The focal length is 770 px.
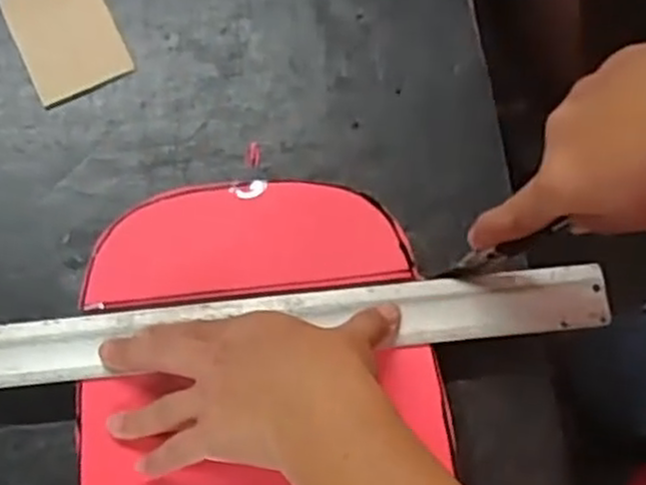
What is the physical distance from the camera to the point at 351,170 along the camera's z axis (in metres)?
0.528

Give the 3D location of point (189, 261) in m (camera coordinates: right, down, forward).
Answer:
(-0.082, 0.013, 0.475)

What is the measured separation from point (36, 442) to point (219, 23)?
313 mm

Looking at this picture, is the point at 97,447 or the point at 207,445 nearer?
the point at 207,445

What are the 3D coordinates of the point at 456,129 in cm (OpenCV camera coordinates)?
(8.9, -7.4, 54.1)

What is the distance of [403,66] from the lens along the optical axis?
1.829 feet

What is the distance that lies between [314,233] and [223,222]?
5.7 centimetres

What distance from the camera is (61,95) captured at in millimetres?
537

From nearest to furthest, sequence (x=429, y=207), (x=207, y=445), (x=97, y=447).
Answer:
(x=207, y=445) → (x=97, y=447) → (x=429, y=207)

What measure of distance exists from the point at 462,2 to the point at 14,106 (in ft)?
1.061

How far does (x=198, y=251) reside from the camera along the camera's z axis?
0.477 metres

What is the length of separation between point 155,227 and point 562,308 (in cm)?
25.4

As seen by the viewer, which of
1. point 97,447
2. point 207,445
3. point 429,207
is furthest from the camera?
point 429,207

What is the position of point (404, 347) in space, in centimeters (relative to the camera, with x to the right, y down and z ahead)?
(4.9, 6.4, 46.1)

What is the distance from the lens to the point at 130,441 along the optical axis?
43.6 centimetres

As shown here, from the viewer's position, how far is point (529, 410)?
0.478 m

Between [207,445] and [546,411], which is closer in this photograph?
[207,445]

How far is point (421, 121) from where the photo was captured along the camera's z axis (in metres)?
0.542

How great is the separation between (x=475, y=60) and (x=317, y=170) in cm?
14.0

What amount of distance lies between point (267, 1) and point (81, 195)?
0.191m

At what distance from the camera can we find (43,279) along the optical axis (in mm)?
493

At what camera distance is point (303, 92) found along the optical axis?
54.8 centimetres
